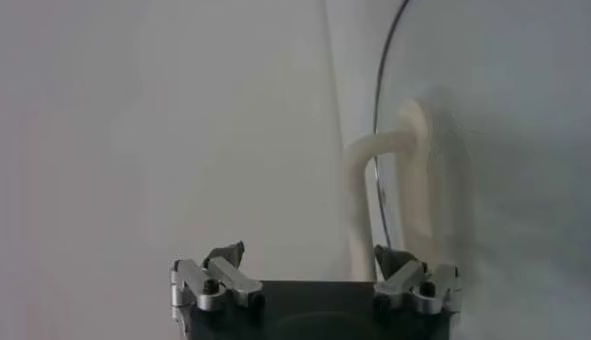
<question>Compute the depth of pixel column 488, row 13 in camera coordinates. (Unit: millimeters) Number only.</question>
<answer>142</answer>
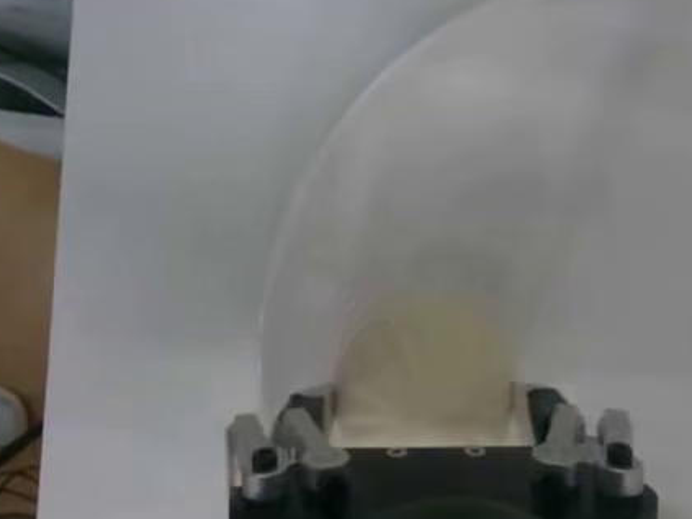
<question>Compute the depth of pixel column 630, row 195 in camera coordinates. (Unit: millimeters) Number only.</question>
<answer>212</answer>
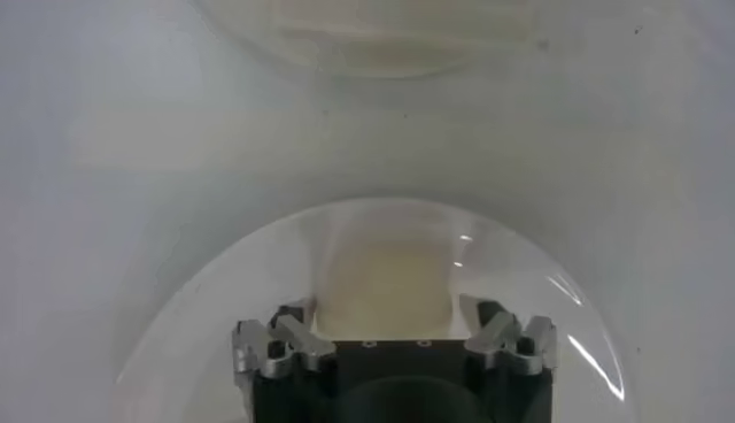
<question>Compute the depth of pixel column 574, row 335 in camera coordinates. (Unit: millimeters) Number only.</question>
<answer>245</answer>
